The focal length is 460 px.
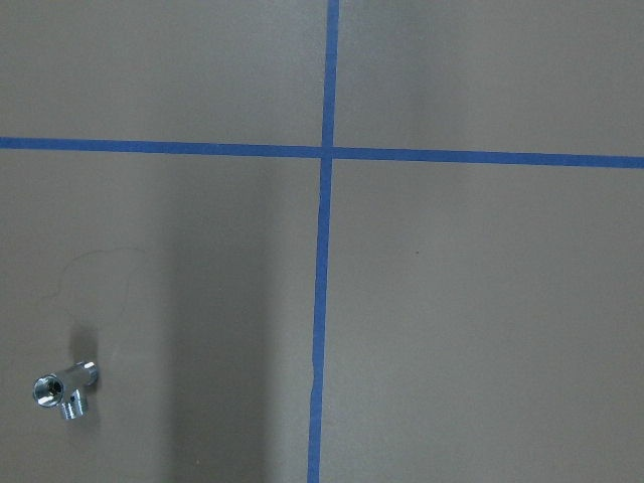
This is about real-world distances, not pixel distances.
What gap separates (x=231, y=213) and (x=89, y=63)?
18.6 centimetres

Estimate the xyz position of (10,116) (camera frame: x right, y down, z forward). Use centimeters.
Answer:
(-27.8, -11.0, 41.3)

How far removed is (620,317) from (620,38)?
240mm

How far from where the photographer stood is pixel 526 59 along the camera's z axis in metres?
0.401

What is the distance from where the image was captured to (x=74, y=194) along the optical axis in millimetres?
409

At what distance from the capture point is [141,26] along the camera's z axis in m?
0.412

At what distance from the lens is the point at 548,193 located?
398 millimetres

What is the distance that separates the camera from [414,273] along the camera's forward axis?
0.399 metres

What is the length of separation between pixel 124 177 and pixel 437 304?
0.294 m

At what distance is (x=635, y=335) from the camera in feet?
1.288

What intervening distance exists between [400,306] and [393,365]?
0.167 ft

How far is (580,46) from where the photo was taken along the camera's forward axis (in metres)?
0.400

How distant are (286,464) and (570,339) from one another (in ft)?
0.867

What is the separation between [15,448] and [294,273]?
0.948ft

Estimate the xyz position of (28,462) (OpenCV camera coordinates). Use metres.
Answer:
(-0.257, 0.195, 0.403)

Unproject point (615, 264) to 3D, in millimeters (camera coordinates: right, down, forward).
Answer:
(250, 21, 395)

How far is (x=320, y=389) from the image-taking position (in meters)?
0.398

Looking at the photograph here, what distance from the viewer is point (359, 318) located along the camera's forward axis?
39.9cm
